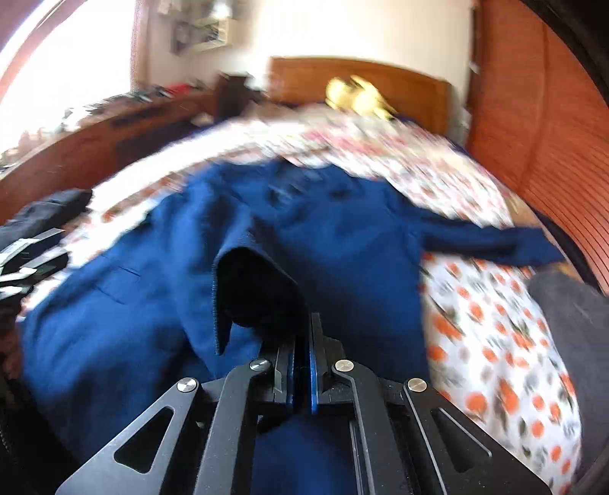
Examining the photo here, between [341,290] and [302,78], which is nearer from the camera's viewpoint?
[341,290]

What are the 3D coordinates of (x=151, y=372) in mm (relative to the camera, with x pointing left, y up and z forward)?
(125, -93, 147)

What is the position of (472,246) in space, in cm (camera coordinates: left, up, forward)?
(-28.9, 2.2, 32.3)

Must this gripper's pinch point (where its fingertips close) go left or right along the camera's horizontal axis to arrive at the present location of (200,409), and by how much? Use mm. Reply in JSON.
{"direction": "left", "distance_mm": 33}

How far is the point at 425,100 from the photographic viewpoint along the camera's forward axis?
1295mm

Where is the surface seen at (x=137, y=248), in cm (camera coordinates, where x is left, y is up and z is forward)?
(25.3, 1.7, 29.2)

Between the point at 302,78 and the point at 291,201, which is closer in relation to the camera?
the point at 291,201

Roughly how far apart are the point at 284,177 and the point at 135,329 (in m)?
0.435

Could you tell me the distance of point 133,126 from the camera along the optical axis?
3.155ft

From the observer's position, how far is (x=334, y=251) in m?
0.316

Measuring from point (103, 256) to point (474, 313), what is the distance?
1.779 ft

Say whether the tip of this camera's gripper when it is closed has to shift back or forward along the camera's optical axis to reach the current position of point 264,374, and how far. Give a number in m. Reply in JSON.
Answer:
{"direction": "back", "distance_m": 0.057}

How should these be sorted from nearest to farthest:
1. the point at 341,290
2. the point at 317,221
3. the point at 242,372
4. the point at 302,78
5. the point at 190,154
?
the point at 242,372 → the point at 341,290 → the point at 317,221 → the point at 190,154 → the point at 302,78

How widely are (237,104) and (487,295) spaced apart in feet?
5.426

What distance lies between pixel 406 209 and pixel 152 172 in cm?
70.8

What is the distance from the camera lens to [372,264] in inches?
11.48

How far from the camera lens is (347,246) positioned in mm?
323

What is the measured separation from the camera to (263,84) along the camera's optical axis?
5.153 ft

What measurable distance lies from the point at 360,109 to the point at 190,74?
171.1 centimetres

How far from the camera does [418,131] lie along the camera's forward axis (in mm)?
1237

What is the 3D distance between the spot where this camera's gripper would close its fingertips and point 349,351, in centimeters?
9.3

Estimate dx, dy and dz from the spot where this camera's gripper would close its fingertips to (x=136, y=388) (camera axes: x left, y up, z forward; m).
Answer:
(0.138, -0.069, 0.004)

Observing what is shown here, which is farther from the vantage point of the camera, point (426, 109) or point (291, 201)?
point (426, 109)

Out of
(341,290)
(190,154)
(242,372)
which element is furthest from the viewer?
(190,154)

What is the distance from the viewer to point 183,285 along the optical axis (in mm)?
227

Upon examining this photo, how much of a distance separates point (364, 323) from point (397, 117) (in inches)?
62.86

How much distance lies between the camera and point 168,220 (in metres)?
0.339
